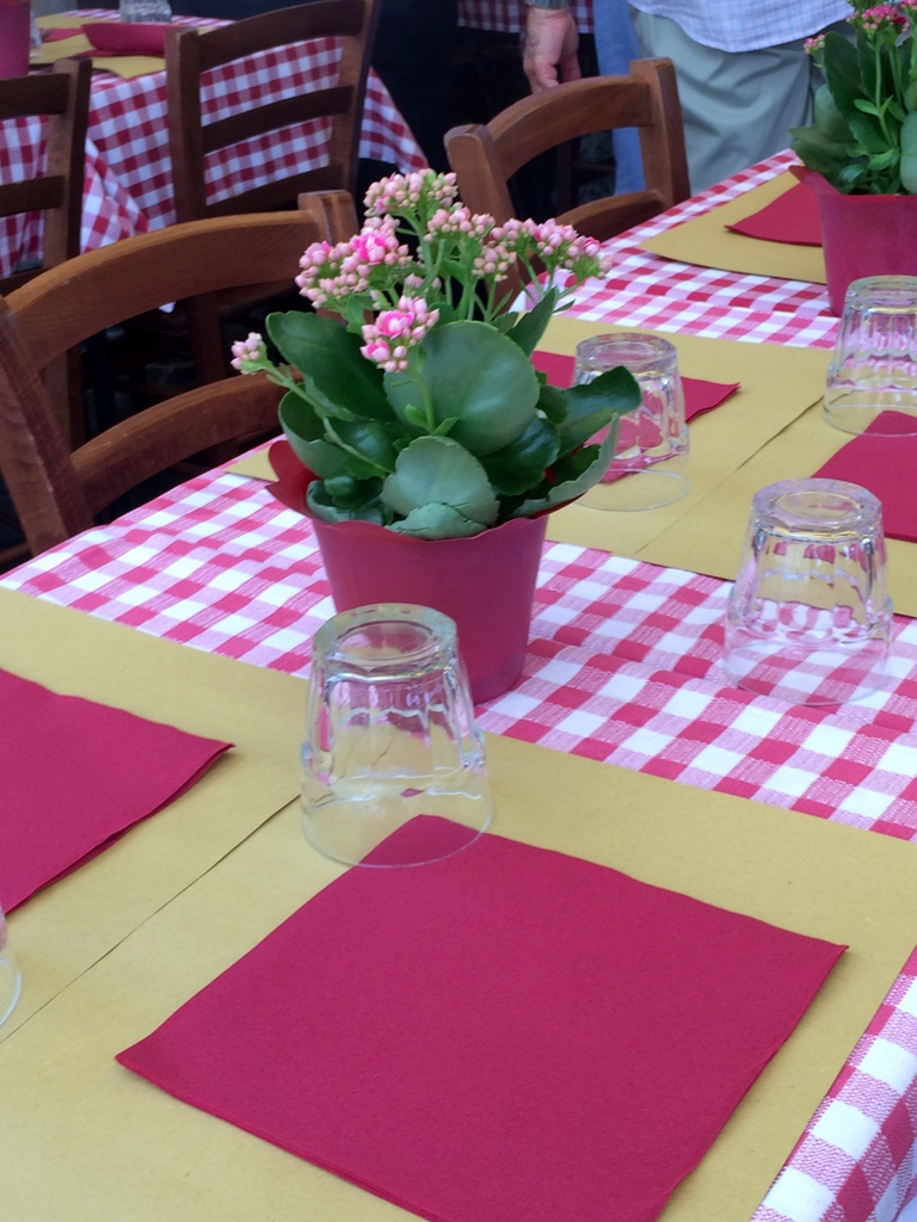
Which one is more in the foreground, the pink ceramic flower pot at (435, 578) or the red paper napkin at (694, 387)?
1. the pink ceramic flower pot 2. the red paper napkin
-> 1
